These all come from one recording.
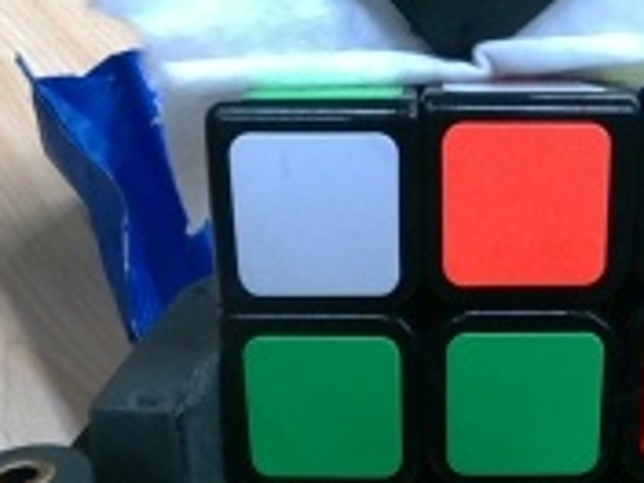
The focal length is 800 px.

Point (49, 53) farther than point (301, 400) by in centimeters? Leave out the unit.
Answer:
23.5
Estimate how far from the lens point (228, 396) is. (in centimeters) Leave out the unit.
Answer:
8.0
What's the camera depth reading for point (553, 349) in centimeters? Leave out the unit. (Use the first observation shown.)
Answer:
7.4
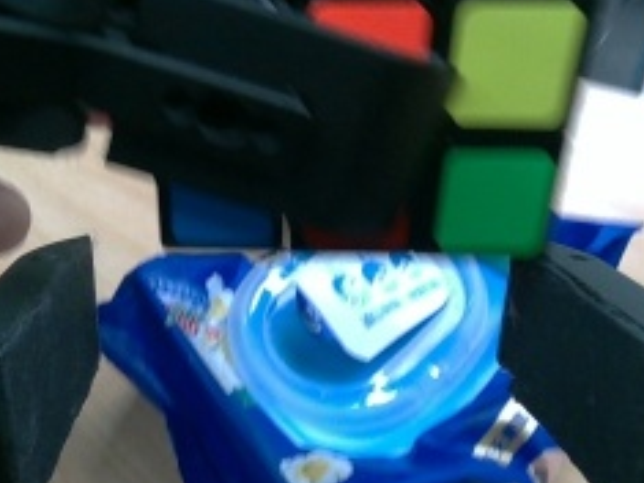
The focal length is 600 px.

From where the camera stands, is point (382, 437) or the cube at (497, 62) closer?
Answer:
cube at (497, 62)
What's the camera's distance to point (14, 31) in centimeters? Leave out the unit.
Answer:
4.7
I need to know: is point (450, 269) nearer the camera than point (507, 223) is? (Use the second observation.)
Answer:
No.
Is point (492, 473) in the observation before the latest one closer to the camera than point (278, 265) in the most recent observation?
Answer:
Yes.
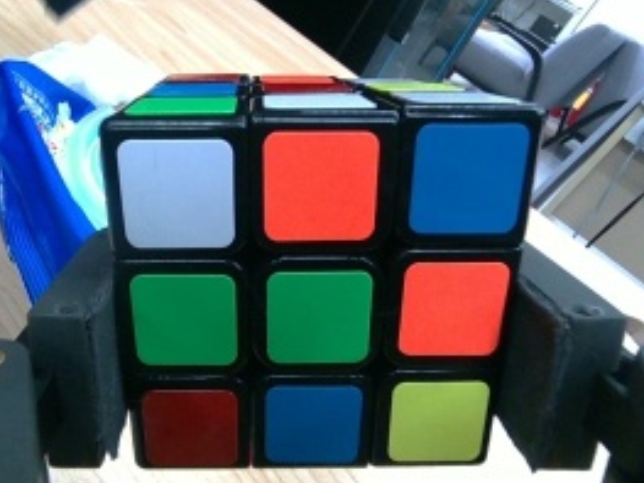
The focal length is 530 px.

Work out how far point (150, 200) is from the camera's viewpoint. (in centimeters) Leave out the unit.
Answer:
6.9
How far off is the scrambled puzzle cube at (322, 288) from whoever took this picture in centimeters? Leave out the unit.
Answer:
7.6
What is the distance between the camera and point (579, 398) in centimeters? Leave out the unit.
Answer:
7.5
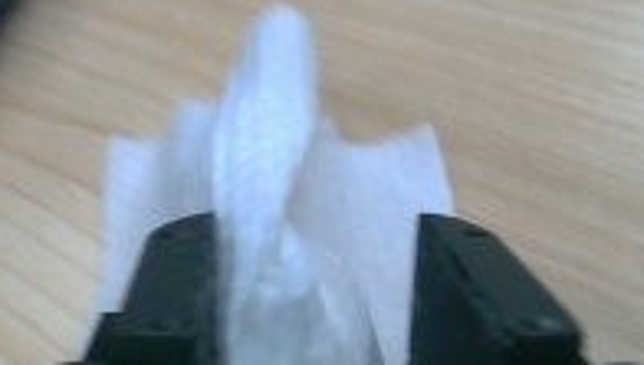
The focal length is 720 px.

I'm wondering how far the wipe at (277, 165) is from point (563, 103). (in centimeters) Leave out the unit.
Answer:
7.2
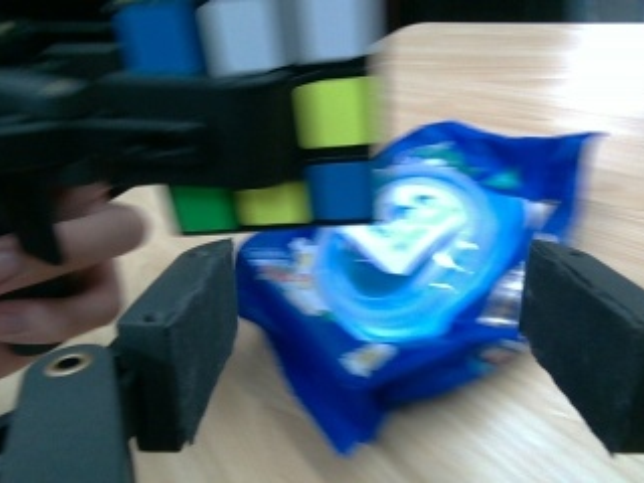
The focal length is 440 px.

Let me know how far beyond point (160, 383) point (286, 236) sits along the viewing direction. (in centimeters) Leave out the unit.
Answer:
16.5
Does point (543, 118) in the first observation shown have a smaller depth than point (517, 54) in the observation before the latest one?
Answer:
Yes.
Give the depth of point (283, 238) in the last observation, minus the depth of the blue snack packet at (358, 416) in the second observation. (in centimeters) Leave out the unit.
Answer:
5.1
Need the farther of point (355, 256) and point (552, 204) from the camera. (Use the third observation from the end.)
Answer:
point (552, 204)
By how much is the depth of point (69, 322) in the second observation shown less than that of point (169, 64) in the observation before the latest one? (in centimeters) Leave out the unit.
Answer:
7.9
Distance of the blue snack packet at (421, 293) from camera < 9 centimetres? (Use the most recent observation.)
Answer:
No.
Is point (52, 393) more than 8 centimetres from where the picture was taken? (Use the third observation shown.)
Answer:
No.
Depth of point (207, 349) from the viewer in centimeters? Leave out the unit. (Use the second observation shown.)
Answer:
20.6
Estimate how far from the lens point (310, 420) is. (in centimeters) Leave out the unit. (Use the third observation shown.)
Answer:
8.3
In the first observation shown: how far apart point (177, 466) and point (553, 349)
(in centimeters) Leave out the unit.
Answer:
3.6
